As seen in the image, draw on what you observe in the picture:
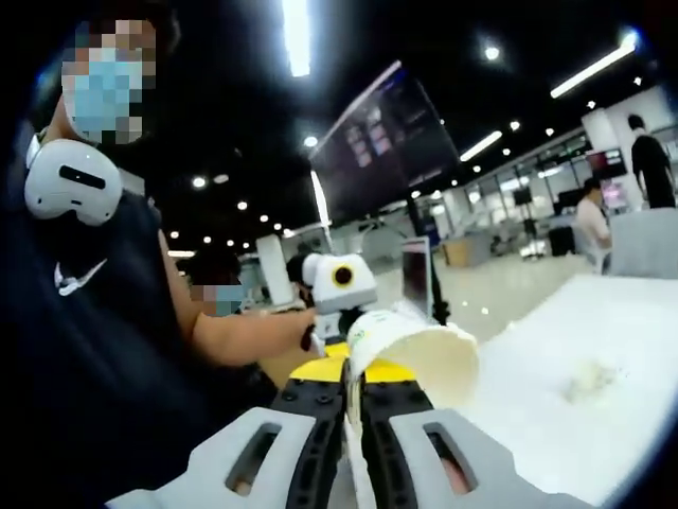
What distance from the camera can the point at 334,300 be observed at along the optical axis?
0.864 feet

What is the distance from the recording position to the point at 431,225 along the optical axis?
585.8 cm

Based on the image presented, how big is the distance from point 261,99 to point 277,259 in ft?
17.465

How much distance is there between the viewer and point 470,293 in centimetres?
351.7

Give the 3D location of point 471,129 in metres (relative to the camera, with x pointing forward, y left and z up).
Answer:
(3.300, -2.313, 2.425)

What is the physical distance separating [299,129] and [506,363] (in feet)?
9.582

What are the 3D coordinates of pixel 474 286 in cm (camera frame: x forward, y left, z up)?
(373.1, -232.1, -54.3)

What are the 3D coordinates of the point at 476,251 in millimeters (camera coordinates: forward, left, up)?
(4770, -3012, 142)

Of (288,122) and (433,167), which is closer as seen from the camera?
(433,167)

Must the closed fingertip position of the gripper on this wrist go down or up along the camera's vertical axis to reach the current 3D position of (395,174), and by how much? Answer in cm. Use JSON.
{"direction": "up", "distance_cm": 28.4}

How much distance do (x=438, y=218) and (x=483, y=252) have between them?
1.577 m

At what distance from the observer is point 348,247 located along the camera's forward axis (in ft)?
21.805

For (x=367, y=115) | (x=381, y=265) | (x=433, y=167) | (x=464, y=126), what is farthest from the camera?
(x=381, y=265)

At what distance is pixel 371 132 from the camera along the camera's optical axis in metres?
0.583

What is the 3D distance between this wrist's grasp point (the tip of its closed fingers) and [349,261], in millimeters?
152

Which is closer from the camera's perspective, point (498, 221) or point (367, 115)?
point (367, 115)

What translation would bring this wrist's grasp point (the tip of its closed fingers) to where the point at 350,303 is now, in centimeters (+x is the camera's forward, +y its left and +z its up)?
(14.2, 1.1, -0.1)

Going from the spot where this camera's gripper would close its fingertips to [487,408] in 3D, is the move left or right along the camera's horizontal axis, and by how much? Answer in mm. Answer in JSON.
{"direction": "right", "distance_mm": 293}

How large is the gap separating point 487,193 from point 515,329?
18.104ft

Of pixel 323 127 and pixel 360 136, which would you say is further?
pixel 323 127

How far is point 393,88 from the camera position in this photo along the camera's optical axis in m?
0.458

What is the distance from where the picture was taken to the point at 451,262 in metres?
5.311

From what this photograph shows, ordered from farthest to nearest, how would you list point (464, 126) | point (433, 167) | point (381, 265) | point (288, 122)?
point (381, 265) → point (464, 126) → point (288, 122) → point (433, 167)

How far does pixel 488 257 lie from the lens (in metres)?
4.812

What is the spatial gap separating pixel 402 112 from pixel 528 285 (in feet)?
11.847

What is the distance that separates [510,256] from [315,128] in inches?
199.36

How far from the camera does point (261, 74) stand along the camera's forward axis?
1.369 m
